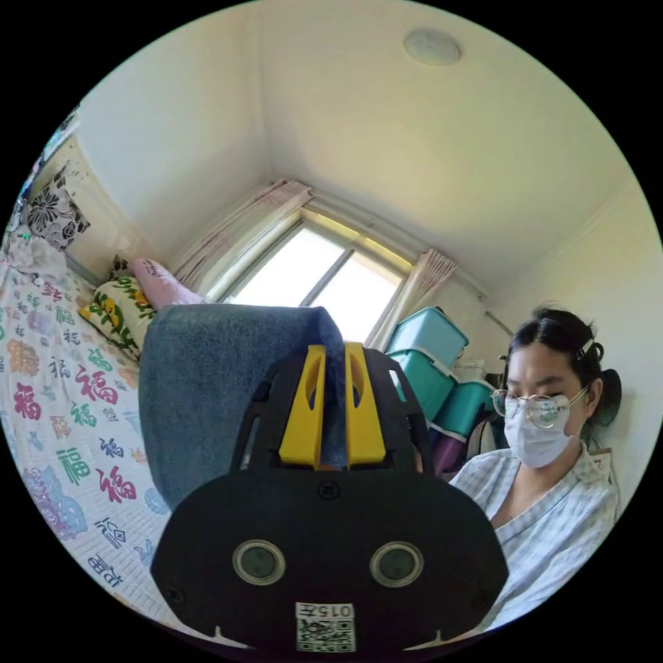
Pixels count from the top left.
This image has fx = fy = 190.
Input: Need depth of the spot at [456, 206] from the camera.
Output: The z-distance from the camera to the spot at [456, 206] is 1.22 metres.
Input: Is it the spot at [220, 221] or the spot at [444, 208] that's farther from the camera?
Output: Measured from the camera, the farther of the spot at [220, 221] and the spot at [444, 208] is the spot at [220, 221].
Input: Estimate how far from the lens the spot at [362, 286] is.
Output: From the viewpoint of this photo, the spot at [362, 286] is 1.92 metres away.
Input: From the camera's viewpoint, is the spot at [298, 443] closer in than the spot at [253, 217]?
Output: Yes
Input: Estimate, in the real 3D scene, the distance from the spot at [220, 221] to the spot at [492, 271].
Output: Going straight from the spot at [220, 221] to the spot at [492, 271] covers 2.94 metres.
